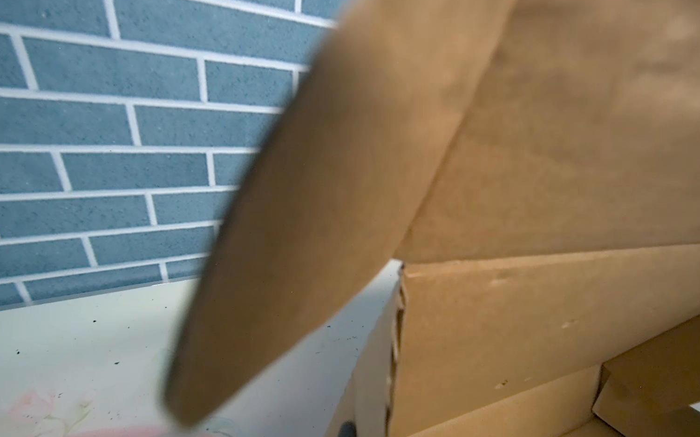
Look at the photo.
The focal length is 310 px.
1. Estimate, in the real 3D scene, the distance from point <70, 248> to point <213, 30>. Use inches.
Around 9.9 in.
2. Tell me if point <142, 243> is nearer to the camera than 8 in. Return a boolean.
False
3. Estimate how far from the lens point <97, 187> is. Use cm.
Around 31.8 cm.
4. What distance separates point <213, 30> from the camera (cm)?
Around 31.0 cm.
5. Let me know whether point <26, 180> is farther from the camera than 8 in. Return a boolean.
True
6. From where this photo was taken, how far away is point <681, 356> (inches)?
Around 8.4 in.
